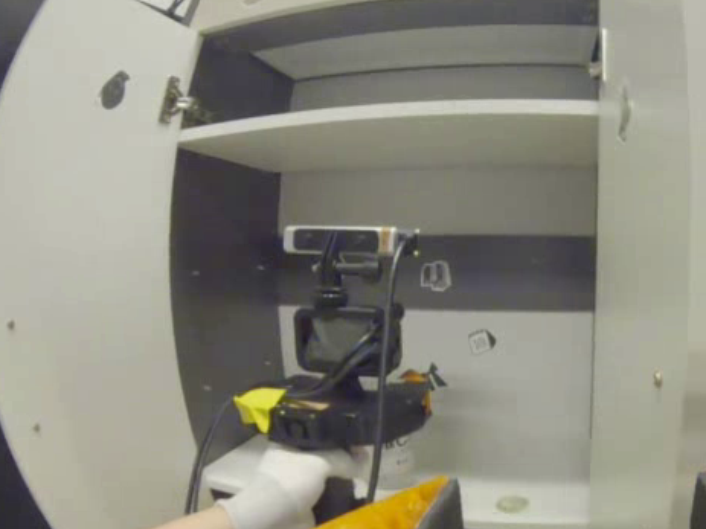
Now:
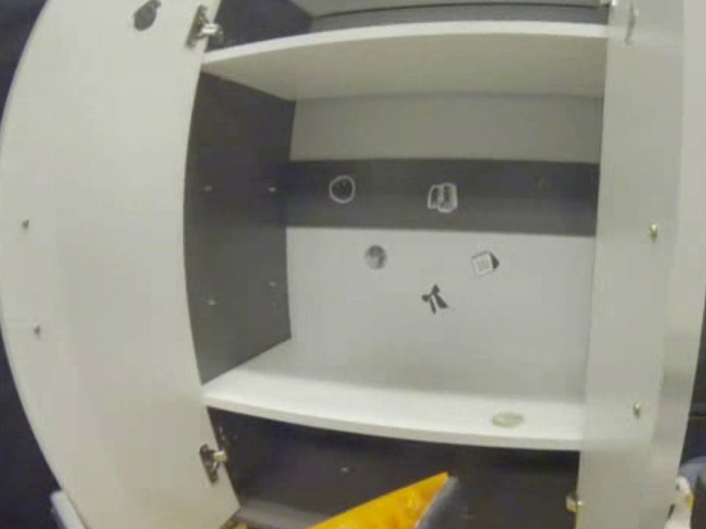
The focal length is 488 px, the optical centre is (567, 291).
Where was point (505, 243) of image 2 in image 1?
[501, 320]
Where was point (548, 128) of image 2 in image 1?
[541, 200]
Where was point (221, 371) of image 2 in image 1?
[219, 453]
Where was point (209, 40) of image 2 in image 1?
[184, 115]
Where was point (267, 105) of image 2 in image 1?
[250, 180]
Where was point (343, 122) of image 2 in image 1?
[331, 196]
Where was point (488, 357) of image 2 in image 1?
[490, 433]
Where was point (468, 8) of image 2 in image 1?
[453, 71]
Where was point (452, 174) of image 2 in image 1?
[443, 251]
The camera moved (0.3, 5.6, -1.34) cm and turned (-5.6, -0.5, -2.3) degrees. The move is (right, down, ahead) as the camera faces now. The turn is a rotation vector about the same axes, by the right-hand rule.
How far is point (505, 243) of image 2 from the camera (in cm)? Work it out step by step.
In image 1: (501, 320)
Lens distortion: too large to triangulate
Depth ~ 71.3 cm
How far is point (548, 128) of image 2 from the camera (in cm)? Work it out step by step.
In image 1: (541, 200)
Lens distortion: too large to triangulate
Depth ~ 67.3 cm
